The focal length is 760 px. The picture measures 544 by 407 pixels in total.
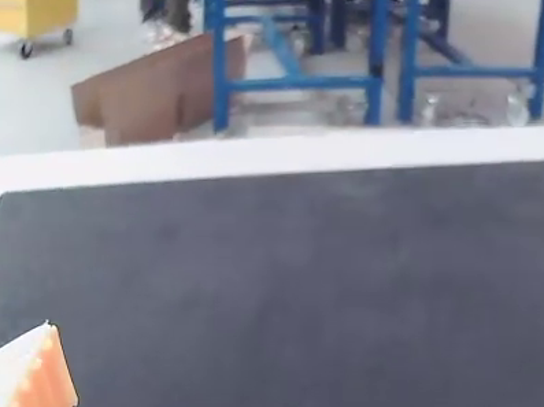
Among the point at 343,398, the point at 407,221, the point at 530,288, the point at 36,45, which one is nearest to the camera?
the point at 343,398

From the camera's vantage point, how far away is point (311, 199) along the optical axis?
918mm

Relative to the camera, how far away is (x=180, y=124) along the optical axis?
3020 mm

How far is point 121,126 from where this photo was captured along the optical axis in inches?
109.04

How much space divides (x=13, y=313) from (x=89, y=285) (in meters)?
0.090

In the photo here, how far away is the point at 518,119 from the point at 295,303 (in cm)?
279.4

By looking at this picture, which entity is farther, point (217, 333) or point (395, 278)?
point (395, 278)

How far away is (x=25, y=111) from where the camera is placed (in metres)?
3.315

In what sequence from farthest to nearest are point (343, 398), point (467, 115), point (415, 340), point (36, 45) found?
1. point (36, 45)
2. point (467, 115)
3. point (415, 340)
4. point (343, 398)

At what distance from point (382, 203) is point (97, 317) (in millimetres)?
389

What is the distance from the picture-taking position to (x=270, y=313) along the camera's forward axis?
2.289ft

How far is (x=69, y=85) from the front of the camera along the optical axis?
12.008 ft

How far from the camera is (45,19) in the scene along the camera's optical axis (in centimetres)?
423.1

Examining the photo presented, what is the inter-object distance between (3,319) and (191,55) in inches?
94.60

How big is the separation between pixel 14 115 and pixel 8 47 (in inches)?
53.75

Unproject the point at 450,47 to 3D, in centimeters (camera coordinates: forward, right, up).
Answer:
(362.5, 87.3, 78.3)

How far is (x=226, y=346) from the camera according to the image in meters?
0.650

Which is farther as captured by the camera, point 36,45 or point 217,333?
point 36,45

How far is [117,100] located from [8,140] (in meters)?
0.626

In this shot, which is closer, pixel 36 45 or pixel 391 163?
pixel 391 163

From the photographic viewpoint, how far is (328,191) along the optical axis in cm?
94.0

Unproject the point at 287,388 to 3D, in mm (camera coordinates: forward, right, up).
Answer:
(598, 10, -149)

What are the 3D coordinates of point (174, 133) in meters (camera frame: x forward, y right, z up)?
(3.006, -0.395, 0.280)
